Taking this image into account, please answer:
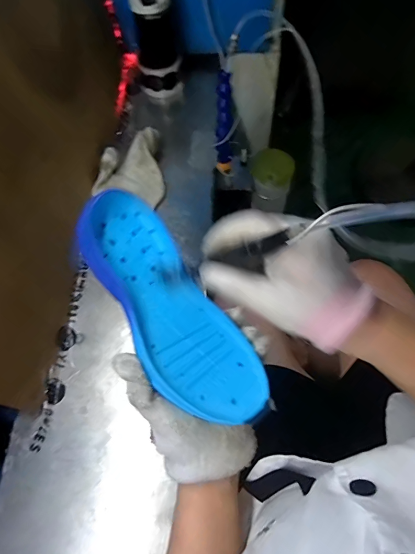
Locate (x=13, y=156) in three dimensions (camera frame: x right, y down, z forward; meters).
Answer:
(-0.221, -0.137, 0.442)

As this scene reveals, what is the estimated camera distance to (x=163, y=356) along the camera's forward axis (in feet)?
1.134

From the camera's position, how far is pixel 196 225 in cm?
60.8

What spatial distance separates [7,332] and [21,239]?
0.362 feet

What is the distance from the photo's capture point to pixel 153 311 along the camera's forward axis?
1.162 ft

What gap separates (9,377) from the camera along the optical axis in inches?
17.48

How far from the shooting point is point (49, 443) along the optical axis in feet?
1.579

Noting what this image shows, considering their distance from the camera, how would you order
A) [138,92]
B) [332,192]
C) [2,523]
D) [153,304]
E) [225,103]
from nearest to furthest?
[153,304]
[2,523]
[225,103]
[138,92]
[332,192]

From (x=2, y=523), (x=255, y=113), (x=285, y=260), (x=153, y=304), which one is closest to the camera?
(x=285, y=260)

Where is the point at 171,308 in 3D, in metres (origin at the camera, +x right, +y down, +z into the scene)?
(-0.034, 0.029, 0.360)

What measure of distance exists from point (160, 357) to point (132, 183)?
14.97 inches

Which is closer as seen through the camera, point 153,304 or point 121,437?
point 153,304

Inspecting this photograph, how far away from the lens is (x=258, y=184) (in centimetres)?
71.5

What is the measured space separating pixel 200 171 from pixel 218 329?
1.230ft

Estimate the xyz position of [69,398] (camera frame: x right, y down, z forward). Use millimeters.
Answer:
(-183, 161, 505)

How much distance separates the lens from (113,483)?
463 millimetres

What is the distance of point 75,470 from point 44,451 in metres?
0.047

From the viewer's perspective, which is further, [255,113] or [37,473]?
[255,113]

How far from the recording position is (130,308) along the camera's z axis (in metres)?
0.348

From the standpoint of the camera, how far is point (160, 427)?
1.095 ft

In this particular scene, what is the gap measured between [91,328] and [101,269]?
223 mm

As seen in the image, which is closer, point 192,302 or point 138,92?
point 192,302

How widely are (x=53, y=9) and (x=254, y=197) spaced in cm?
41.1
